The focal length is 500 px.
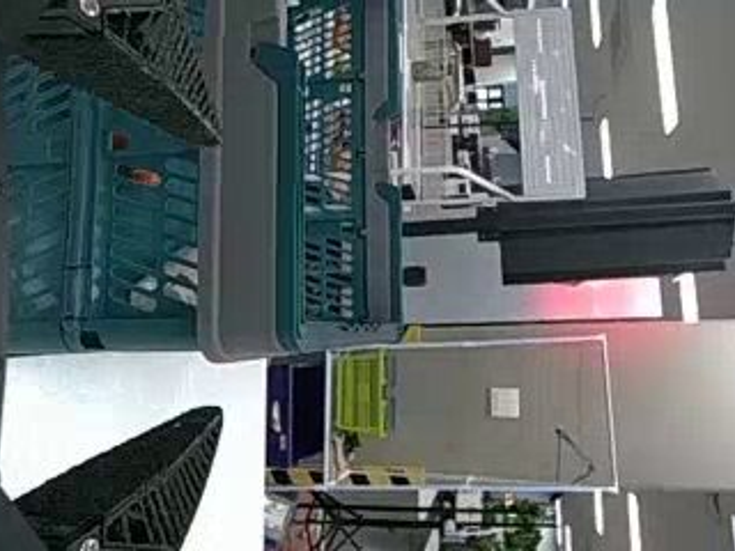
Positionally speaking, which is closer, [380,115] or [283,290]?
[283,290]

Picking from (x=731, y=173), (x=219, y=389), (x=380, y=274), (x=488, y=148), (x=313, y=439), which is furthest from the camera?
(x=488, y=148)

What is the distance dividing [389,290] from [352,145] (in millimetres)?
177

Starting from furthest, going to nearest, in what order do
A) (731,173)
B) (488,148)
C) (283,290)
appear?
(488,148) → (731,173) → (283,290)

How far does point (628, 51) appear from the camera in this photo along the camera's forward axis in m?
5.132

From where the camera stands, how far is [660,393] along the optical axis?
1.986 m

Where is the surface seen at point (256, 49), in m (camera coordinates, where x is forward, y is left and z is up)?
(0.303, 0.065, 0.134)

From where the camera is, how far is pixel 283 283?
0.287 metres

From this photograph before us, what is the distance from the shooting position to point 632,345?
80.43 inches

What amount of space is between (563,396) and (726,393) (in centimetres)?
66.4

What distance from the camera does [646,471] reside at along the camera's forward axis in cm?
196.5

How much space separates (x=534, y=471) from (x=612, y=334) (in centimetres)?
68.9

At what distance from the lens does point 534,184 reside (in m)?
1.557

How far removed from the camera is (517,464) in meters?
2.110

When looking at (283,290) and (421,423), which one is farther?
(421,423)

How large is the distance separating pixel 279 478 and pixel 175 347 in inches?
84.67

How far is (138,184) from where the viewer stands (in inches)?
13.04

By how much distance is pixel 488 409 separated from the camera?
217.9 centimetres

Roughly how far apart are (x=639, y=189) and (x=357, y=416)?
133.8 centimetres

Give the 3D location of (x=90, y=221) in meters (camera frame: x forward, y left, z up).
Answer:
(0.325, 0.169, 0.033)

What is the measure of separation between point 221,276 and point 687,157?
4377 millimetres

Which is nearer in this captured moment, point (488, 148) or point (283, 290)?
point (283, 290)

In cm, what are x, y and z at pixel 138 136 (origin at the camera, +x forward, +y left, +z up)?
(33.5, 14.5, 8.9)
